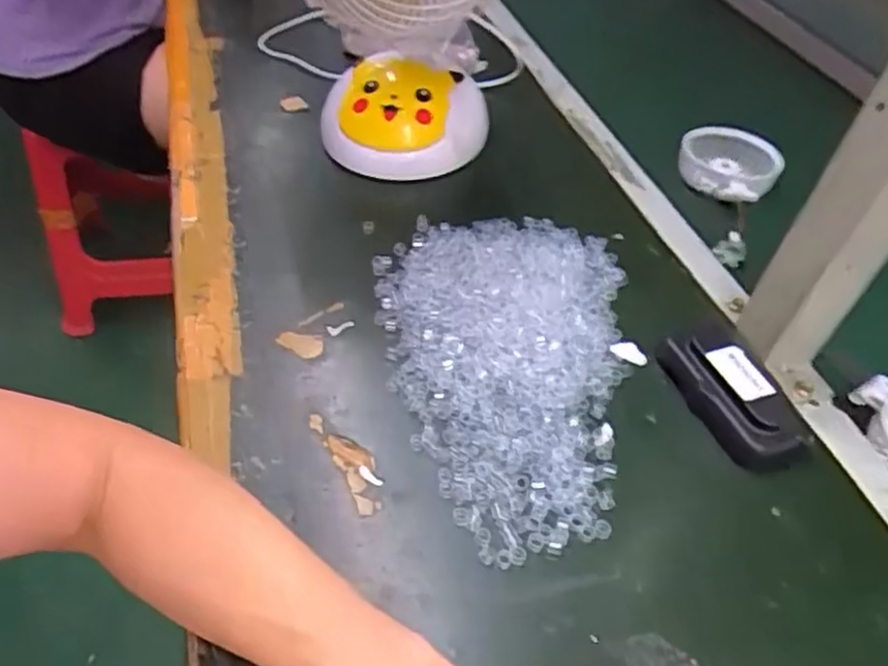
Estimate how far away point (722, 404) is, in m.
0.44
